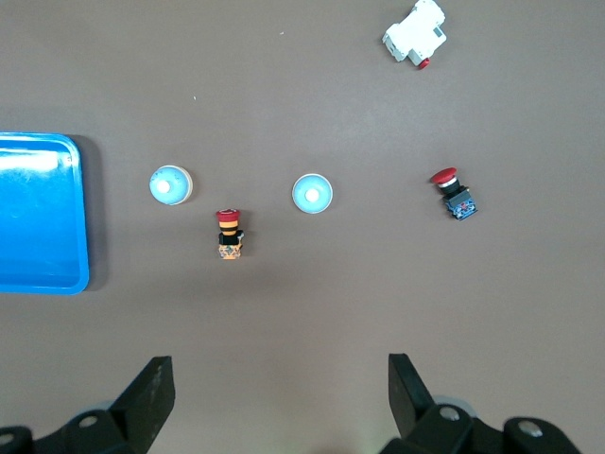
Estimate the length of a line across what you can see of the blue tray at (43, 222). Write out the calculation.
True span ~ 26.2 cm
Opposite edges: (44, 133), (44, 292)
Apparent span = 292 - 133 = 159 px
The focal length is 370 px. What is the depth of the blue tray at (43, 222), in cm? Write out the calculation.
Distance from the camera = focal length * true span / apparent span = 370 * 26.2 / 159 = 61.0 cm
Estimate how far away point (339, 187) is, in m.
0.59
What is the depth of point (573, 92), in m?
0.55
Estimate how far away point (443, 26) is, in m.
0.54
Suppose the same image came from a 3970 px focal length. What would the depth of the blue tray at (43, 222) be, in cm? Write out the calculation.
Distance from the camera = focal length * true span / apparent span = 3970 * 26.2 / 159 = 654.2 cm
